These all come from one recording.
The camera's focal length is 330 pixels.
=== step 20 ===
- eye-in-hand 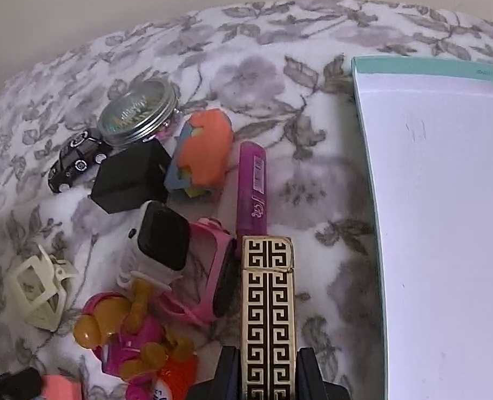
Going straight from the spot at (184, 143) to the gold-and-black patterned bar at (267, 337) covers 159 millimetres.
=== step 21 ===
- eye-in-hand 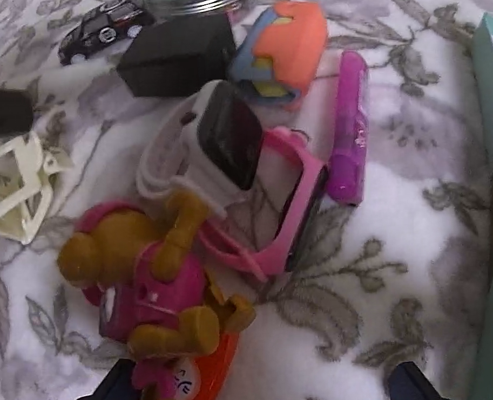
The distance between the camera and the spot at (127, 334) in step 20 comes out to 138 millimetres.
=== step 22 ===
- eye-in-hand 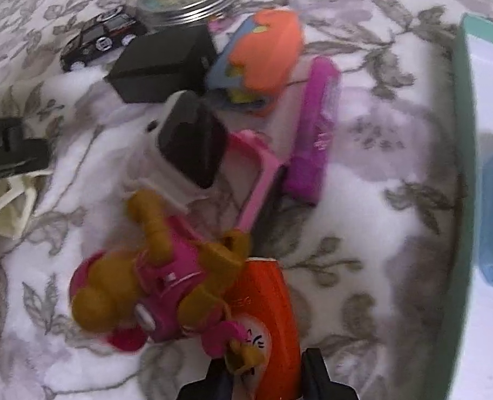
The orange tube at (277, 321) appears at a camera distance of 104 millimetres.
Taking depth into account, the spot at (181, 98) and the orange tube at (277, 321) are 91 millimetres apart.
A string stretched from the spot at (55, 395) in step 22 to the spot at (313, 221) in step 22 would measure 152 millimetres.
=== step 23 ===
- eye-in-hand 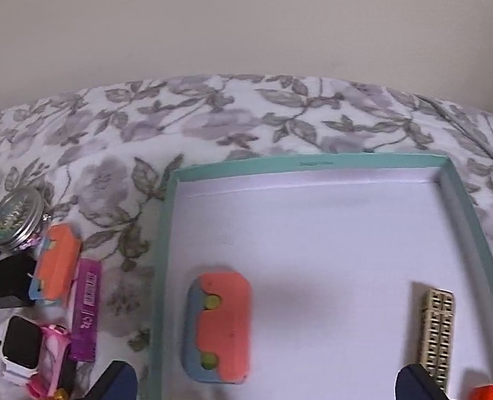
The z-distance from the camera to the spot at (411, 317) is 193 millimetres.
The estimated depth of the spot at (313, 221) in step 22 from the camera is 139 millimetres.
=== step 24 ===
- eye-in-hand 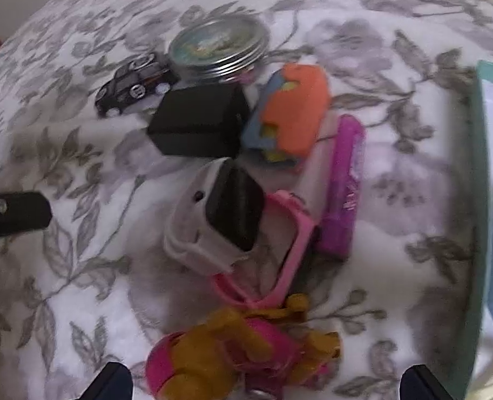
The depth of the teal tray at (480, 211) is 130 millimetres.
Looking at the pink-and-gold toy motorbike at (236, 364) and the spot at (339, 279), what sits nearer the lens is the pink-and-gold toy motorbike at (236, 364).
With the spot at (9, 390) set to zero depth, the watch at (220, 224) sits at -27 millimetres.
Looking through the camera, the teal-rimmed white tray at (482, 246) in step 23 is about 195 millimetres away.
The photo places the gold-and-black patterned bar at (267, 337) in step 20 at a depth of 106 millimetres.
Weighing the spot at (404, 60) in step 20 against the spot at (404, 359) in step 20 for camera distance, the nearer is the spot at (404, 359) in step 20.
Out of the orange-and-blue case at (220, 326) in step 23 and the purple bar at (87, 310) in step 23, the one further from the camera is the purple bar.
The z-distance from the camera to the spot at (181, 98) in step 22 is 125 millimetres.
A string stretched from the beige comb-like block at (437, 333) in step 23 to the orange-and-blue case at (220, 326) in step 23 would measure 136 millimetres.
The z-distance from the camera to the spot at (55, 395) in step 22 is 124 millimetres.
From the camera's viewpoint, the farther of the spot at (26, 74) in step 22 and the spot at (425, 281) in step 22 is the spot at (26, 74) in step 22.
